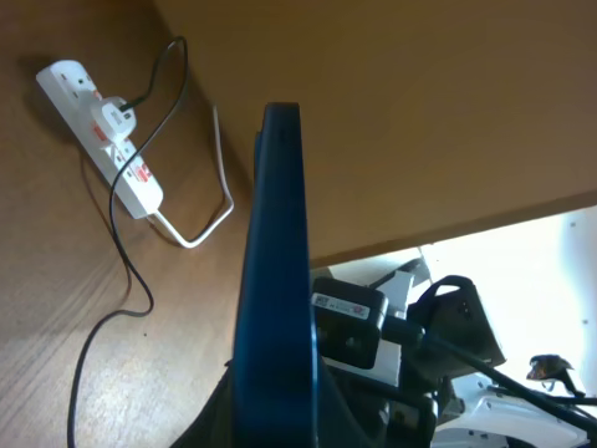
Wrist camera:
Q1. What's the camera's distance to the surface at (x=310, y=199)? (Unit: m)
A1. 0.949 m

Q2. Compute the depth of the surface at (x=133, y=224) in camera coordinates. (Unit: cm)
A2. 52.7 cm

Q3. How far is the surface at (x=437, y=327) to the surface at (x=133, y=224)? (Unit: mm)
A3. 402 mm

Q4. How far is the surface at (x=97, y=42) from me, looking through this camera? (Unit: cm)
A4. 56.9 cm

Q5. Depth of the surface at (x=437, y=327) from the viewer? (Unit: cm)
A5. 29.1 cm

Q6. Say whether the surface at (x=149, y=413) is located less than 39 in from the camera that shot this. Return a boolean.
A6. true

